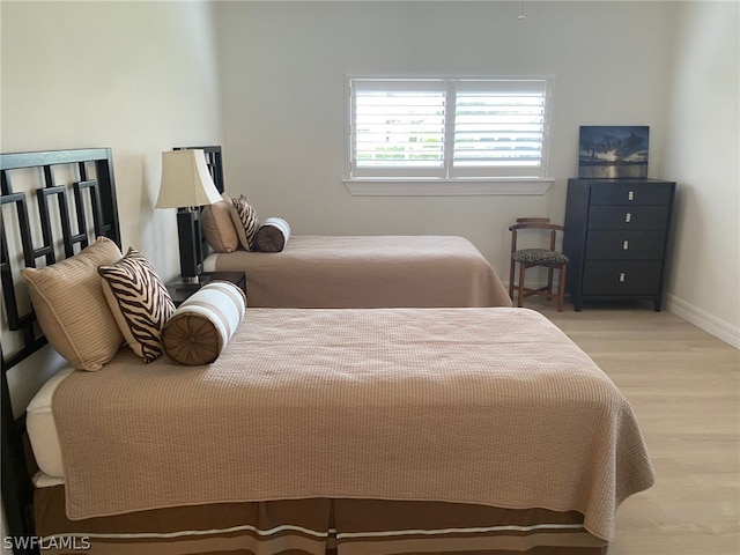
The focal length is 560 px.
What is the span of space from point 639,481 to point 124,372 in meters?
1.67

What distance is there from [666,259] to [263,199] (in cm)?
330

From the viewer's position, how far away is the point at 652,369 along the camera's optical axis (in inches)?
131

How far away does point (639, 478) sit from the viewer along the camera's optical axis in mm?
1769

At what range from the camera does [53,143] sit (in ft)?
6.40

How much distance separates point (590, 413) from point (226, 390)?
1102 millimetres

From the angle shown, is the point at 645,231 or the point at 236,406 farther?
the point at 645,231

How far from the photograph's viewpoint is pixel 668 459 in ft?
7.95

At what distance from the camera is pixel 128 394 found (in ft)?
5.42

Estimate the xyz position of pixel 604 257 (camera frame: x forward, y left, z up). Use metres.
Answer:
(4.34, -1.82, 0.16)

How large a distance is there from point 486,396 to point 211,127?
3227 mm

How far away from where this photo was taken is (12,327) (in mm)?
1659

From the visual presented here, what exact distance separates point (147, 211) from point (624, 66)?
12.5 ft

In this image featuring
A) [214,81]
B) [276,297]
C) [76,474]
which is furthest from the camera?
[214,81]

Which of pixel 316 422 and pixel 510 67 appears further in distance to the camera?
pixel 510 67

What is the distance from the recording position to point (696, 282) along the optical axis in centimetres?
413

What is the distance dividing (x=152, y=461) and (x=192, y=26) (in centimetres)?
301

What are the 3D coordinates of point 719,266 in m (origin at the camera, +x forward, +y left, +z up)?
(3.85, -2.42, 0.08)

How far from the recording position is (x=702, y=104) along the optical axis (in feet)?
13.3

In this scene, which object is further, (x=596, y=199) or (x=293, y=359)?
(x=596, y=199)

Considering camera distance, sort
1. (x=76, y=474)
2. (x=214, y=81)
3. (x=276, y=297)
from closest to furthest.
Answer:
(x=76, y=474)
(x=276, y=297)
(x=214, y=81)

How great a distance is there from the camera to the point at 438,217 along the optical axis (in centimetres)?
474

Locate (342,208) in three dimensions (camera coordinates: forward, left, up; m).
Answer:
(4.70, 0.23, 0.58)
